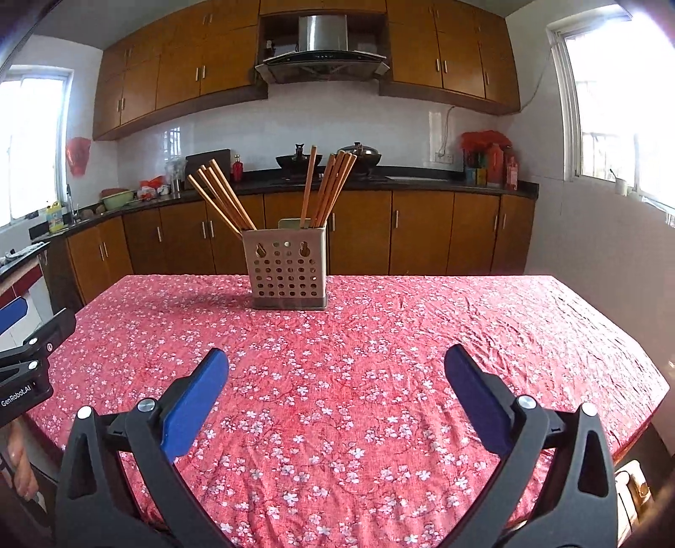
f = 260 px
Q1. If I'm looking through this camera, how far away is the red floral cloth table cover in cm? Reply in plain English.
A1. About 22.3 cm.

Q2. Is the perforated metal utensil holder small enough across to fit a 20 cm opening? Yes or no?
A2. yes

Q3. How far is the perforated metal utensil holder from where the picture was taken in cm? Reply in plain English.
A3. It's about 40.9 cm away.

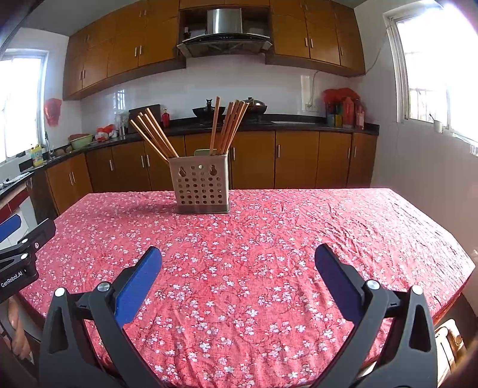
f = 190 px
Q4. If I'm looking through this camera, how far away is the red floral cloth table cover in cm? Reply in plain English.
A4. About 21.3 cm.

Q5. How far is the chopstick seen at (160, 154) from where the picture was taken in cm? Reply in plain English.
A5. It's about 39.0 cm away.

